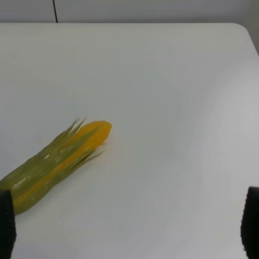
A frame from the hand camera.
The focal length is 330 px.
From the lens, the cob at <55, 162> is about 16.3 inches away.
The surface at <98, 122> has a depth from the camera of 18.4 inches.
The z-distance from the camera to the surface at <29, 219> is 15.9 inches.
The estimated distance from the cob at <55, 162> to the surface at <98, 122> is 3.5 inches.
